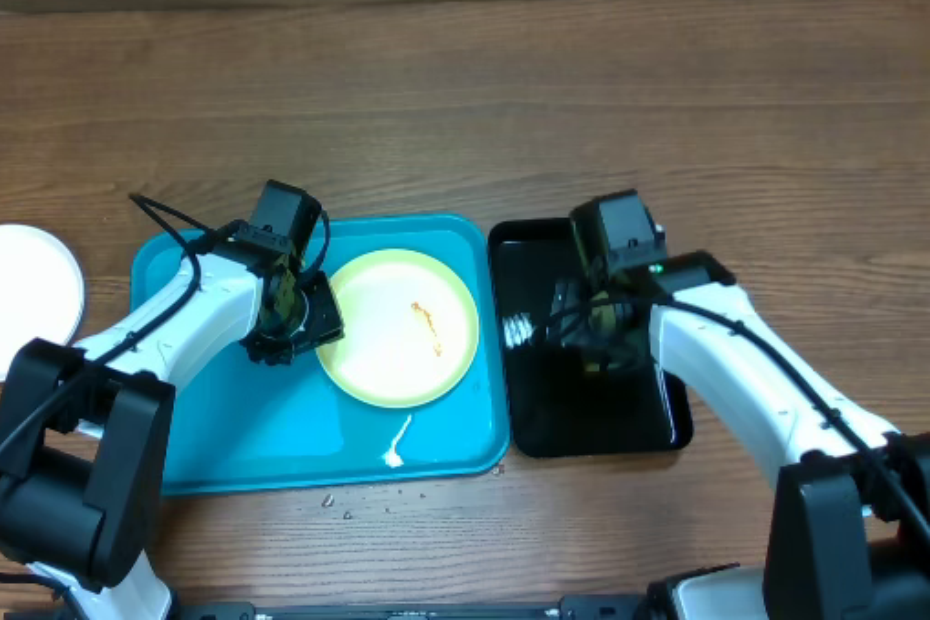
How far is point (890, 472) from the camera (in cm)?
45.7
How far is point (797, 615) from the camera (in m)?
0.459
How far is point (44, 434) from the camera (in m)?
0.521
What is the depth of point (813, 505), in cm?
42.4
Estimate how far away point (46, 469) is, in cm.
48.2
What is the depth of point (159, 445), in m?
0.487
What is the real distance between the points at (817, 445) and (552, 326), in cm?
38.2
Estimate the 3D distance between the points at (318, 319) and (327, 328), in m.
0.014
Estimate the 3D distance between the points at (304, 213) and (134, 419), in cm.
33.7
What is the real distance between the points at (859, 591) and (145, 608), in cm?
48.3
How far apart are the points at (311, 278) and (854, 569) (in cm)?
53.2
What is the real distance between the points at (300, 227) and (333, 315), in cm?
10.9
